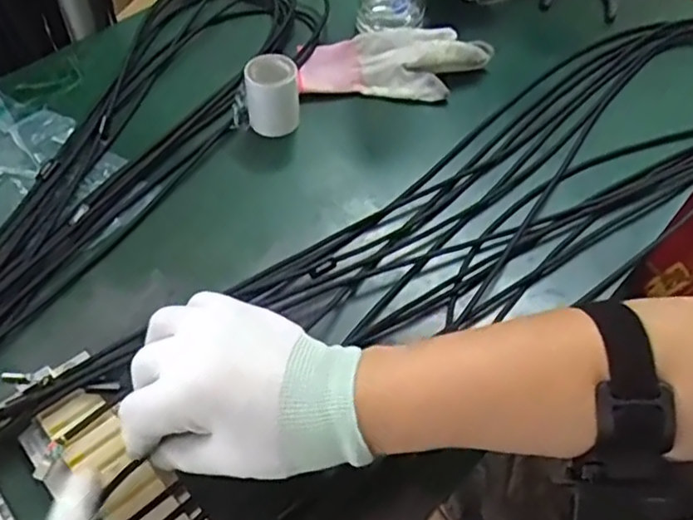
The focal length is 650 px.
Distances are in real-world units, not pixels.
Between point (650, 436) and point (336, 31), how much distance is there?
0.496 metres

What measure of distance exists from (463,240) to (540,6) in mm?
317

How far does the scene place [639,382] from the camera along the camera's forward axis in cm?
30.6

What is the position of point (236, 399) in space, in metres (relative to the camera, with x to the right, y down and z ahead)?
(-0.050, 0.063, 0.295)

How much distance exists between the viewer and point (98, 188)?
0.480 meters

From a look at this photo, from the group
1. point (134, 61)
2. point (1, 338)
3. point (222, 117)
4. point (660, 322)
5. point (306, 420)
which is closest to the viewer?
point (306, 420)

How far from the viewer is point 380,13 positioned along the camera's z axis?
62.0 cm

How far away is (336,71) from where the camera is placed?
577 mm

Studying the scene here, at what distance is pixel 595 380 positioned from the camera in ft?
1.018

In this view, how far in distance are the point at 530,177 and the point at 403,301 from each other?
0.158 m

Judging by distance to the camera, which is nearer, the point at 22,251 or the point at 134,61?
the point at 22,251

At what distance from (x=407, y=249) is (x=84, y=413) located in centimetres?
23.2

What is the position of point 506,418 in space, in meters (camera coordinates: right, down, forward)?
(0.078, 0.077, 0.317)

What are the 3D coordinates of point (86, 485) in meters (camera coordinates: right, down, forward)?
(-0.126, 0.110, 0.315)

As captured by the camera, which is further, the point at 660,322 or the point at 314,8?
the point at 314,8

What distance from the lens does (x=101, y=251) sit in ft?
1.498

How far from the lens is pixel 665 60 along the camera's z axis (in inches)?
26.14

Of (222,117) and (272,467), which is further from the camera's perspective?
(222,117)

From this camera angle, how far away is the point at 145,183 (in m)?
0.488

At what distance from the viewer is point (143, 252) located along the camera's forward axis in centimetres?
46.5

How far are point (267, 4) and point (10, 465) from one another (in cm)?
47.8

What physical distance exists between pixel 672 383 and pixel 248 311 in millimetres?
209

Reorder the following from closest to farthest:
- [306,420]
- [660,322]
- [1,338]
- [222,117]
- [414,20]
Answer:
[306,420], [660,322], [1,338], [222,117], [414,20]
